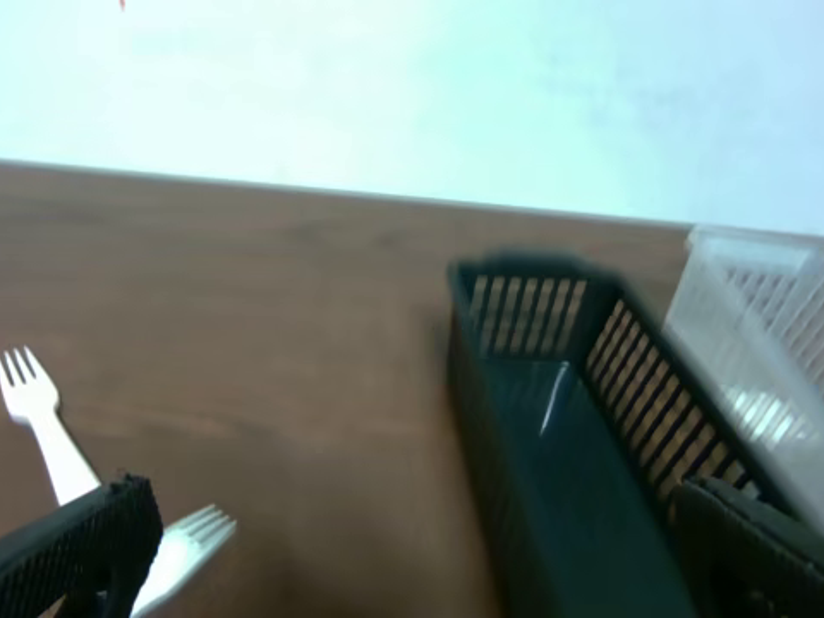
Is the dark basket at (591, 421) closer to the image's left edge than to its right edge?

No

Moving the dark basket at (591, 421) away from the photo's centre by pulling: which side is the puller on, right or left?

Right

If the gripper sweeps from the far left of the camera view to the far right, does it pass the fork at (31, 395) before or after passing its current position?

Before

